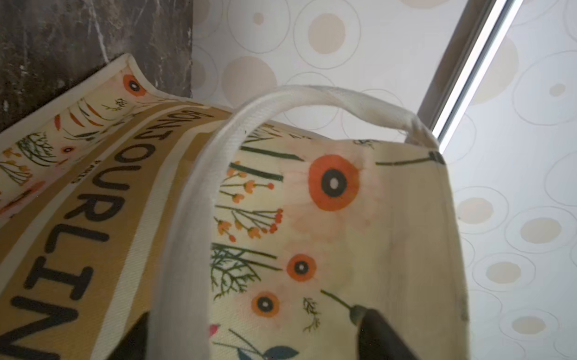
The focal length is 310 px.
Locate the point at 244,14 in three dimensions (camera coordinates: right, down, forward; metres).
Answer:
(-0.073, -0.252, 0.480)

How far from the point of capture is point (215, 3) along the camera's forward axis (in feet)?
1.548

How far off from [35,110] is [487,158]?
622 mm

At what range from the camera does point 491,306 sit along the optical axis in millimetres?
738

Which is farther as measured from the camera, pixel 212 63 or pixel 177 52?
pixel 212 63

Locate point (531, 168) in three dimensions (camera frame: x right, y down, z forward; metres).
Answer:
(0.392, -0.021, 0.550)

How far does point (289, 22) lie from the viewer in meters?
0.480

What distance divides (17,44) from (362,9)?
0.426 meters

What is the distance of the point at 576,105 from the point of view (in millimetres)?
487

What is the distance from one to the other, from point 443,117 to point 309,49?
0.753 ft

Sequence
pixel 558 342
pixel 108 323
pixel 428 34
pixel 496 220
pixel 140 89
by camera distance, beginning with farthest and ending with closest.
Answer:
pixel 558 342 → pixel 496 220 → pixel 428 34 → pixel 140 89 → pixel 108 323

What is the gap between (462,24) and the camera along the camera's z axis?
0.450 meters

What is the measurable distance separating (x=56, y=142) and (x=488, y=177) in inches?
24.70

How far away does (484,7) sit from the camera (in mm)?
419

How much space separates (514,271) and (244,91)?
24.46 inches

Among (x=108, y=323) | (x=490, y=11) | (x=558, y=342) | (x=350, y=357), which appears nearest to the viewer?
(x=350, y=357)

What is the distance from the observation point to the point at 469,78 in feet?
1.507

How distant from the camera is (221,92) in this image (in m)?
0.563

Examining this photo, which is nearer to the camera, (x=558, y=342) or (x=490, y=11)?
(x=490, y=11)

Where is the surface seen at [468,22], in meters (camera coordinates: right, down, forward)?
(0.250, -0.208, 0.447)

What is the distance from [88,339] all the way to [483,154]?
0.596 meters

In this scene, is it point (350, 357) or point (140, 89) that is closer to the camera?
point (350, 357)

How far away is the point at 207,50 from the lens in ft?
1.699
